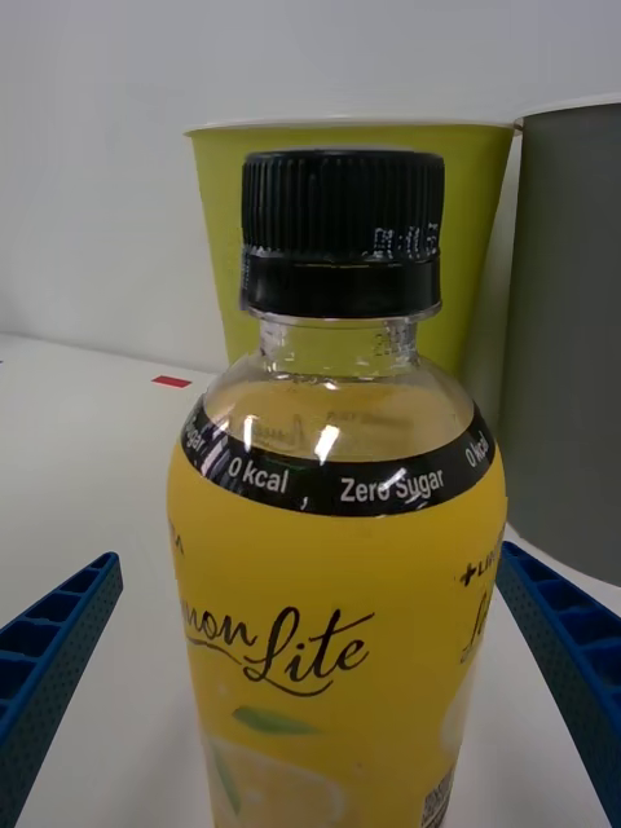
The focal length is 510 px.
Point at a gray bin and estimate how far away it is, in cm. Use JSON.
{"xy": [559, 415], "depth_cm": 26.3}
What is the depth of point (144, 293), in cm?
58.0
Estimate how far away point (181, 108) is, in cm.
46.5
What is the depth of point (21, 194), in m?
0.598
